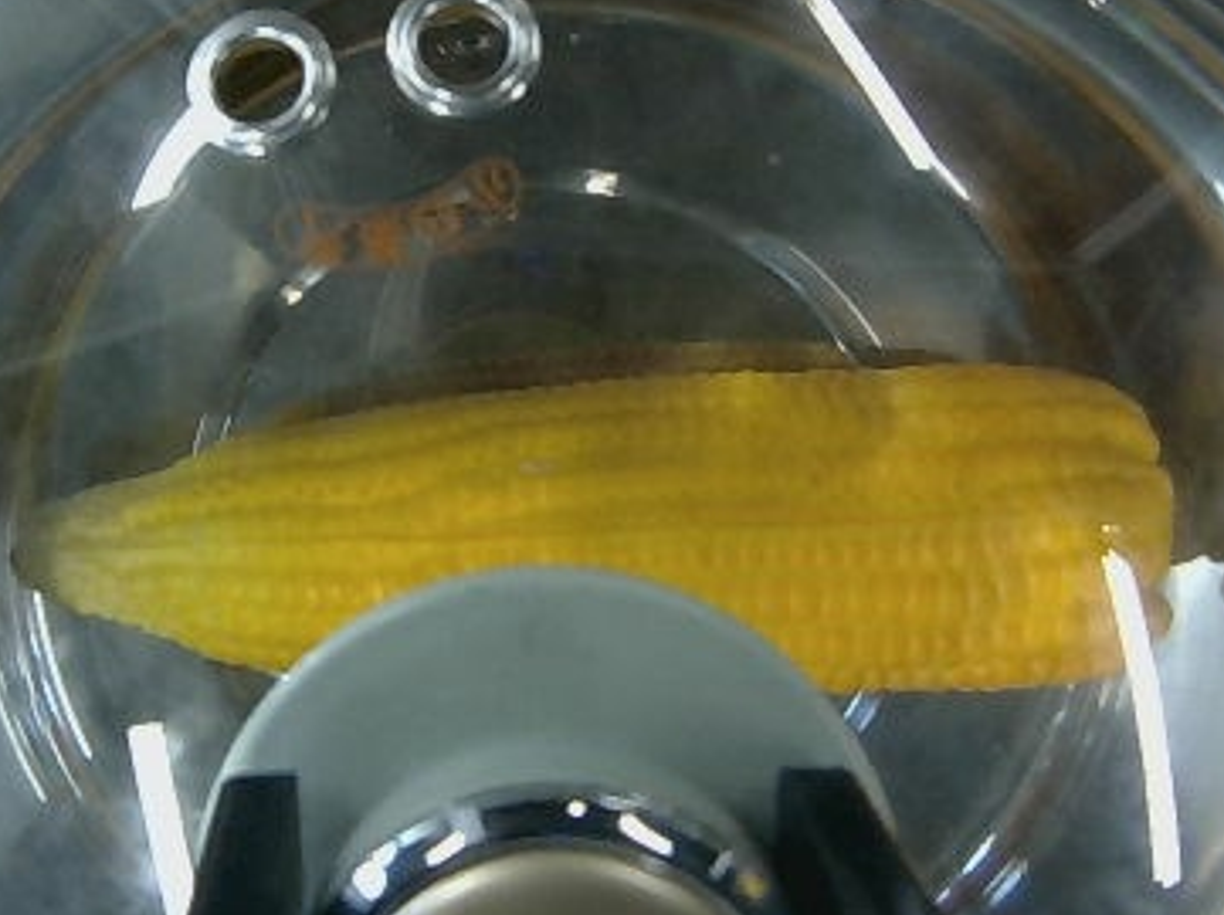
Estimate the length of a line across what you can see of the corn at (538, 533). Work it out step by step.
Actual span ~ 17.1 cm
Edges: (24, 544), (1167, 521)
Span in the image = sqrt((1167 - 24)**2 + (544 - 521)**2) = 1143 px
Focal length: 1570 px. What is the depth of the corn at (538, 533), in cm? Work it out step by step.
Depth = focal length * actual span / span in the image = 1570 * 17.1 / 1143 = 23.5 cm
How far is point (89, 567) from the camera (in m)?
0.245
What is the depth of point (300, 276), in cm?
25.4
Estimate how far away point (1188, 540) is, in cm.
22.5
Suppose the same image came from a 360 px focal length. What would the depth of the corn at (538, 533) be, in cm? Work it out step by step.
Depth = focal length * actual span / span in the image = 360 * 17.1 / 1143 = 5.4 cm
